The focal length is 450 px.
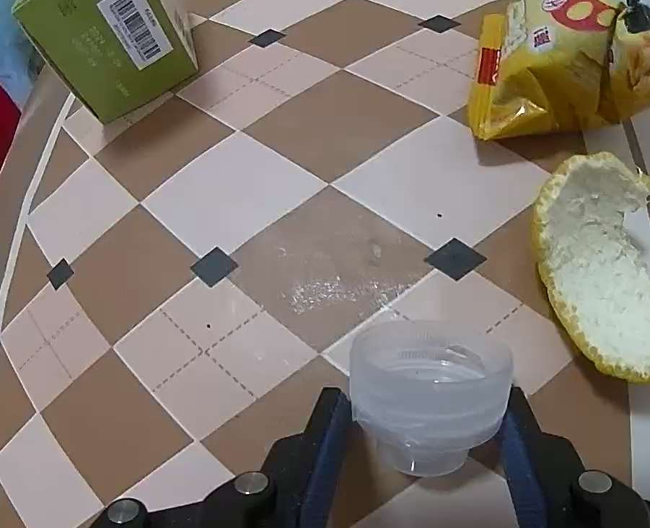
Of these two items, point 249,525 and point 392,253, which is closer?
point 249,525

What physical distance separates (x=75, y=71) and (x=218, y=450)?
17.2cm

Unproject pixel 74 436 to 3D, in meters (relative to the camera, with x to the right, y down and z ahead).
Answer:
(-0.103, 0.064, 0.146)

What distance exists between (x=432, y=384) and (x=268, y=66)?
16.5cm

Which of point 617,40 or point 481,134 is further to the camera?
point 481,134

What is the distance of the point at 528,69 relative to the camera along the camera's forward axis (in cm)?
12.5

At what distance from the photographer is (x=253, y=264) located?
0.15 metres

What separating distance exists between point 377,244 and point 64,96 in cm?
22.4

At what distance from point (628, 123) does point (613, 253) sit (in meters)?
0.07

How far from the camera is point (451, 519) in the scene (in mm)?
110

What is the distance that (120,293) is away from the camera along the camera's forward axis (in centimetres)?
16.3

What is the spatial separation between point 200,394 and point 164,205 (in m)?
0.08

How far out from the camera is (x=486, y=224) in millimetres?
141

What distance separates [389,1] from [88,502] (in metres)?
0.26

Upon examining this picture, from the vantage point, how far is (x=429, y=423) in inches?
3.49

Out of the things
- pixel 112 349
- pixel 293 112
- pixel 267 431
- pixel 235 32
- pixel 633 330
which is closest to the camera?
pixel 633 330

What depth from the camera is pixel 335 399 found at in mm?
105

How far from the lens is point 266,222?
0.522ft

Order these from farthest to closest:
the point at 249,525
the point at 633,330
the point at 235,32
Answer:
1. the point at 235,32
2. the point at 633,330
3. the point at 249,525

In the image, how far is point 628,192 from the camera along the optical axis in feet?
0.35

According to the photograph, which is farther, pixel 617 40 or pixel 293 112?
pixel 293 112

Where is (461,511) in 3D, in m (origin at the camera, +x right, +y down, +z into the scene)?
(0.037, 0.072, 0.110)

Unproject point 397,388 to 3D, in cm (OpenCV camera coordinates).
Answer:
(1.5, 2.7, 9.2)
